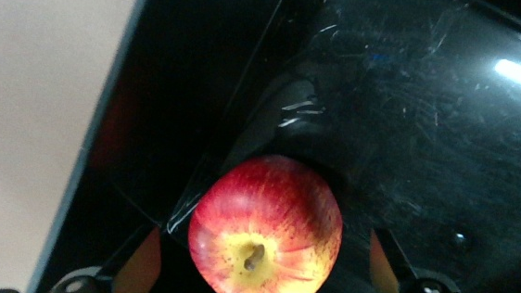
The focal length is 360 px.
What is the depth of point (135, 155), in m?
0.15
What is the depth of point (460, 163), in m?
0.19
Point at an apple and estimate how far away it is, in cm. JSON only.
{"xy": [264, 233], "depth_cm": 15.1}
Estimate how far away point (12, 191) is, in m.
0.28
